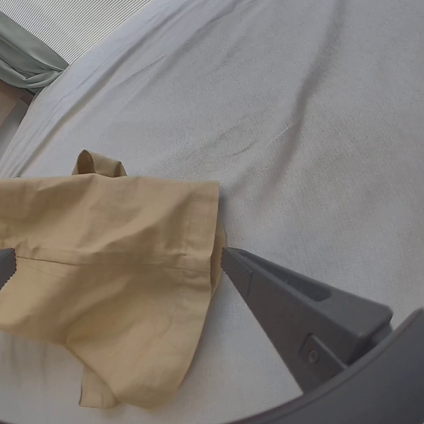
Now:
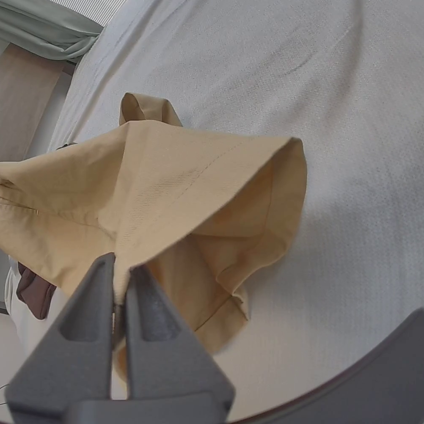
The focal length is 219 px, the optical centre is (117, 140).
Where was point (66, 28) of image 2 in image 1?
[32, 57]
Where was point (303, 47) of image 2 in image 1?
[247, 135]
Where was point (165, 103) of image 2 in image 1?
[118, 164]
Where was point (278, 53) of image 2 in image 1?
[225, 136]
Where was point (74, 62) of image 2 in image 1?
[33, 92]
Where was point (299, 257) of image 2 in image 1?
[227, 312]
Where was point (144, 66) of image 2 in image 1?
[102, 117]
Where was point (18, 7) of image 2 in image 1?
out of view
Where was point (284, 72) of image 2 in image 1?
[228, 154]
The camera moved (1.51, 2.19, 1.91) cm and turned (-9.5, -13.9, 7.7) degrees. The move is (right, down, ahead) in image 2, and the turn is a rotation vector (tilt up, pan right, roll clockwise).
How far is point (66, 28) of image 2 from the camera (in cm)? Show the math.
In image 1: (32, 57)
Lens distortion: too large to triangulate
Estimated depth ≈ 119.1 cm
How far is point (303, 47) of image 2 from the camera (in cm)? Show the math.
In image 1: (247, 135)
Lens distortion: too large to triangulate
Estimated depth ≈ 14.1 cm
